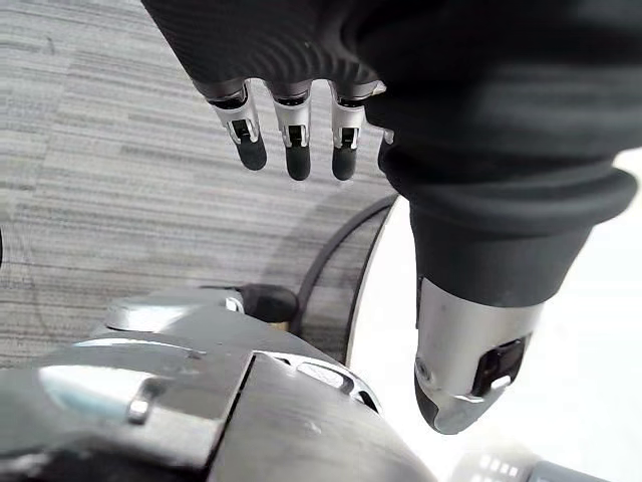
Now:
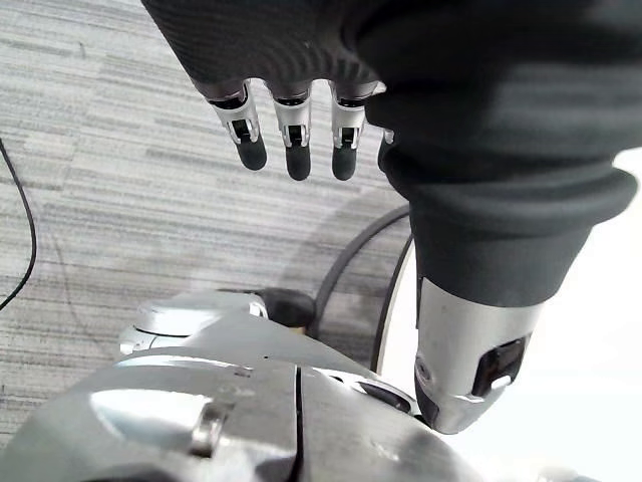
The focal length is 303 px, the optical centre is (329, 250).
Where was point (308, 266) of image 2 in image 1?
[290, 261]
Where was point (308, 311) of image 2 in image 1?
[290, 306]
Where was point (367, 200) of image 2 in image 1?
[348, 194]
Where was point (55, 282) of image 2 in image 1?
[31, 284]
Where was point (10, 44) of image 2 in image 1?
out of view
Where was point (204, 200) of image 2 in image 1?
[182, 197]
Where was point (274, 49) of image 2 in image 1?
on the gripper
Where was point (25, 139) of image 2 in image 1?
out of view
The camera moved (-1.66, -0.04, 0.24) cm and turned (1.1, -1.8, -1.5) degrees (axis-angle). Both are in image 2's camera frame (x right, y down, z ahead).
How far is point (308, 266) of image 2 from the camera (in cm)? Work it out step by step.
Same point in image 1: (290, 261)
Lens distortion: small
Corrected for the turn = (290, 261) rotated by (-1.1, 1.8, 1.5) degrees = (299, 266)
Disparity in x = 299 − 308 = -9 px, too small to triangulate
Estimated depth ≈ 57.2 cm
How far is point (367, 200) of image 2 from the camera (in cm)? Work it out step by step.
Same point in image 1: (348, 194)
Lens distortion: small
Corrected for the turn = (348, 194) rotated by (-1.1, 1.8, 1.5) degrees = (359, 201)
Disparity in x = 359 − 367 = -8 px, too small to triangulate
Estimated depth ≈ 62.2 cm
